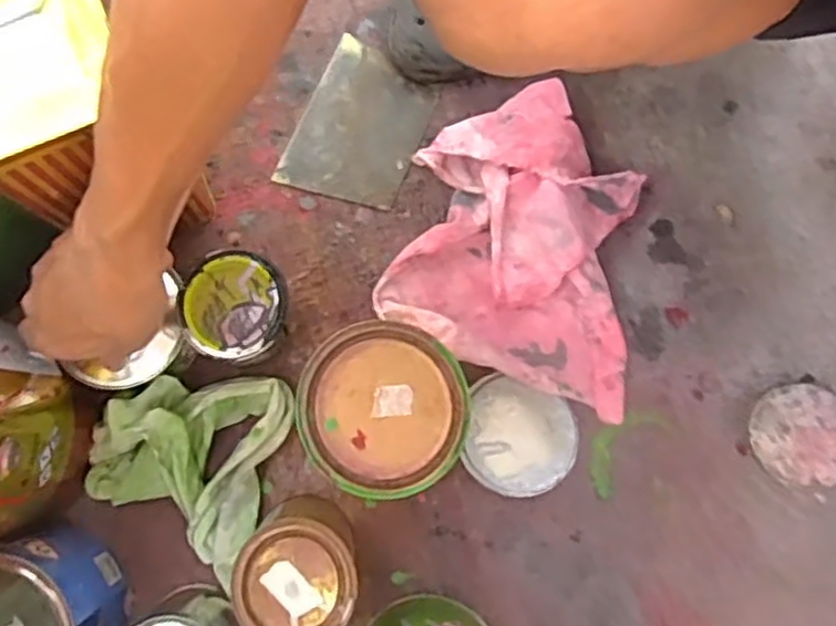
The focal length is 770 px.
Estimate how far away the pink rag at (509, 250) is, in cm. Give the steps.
Edges: (552, 78), (552, 395)
True size ≈ 24.8 cm
Size in pixels = 395 − 78 = 317 px
Depth = focal length × true size ÷ size in pixels = 770 × 24.8 ÷ 317 = 60.2 cm
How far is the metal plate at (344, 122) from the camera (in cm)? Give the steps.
Edges: (377, 47), (304, 194)
True size ≈ 13.9 cm
Size in pixels = √((377 − 304)² + (194 − 47)²) = 164 px
Depth = focal length × true size ÷ size in pixels = 770 × 13.9 ÷ 164 = 65.3 cm
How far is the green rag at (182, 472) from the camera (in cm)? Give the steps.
Edges: (284, 381), (213, 578)
True size ≈ 15.3 cm
Size in pixels = √((284 − 213)² + (578 − 381)²) = 209 px
Depth = focal length × true size ÷ size in pixels = 770 × 15.3 ÷ 209 = 56.4 cm
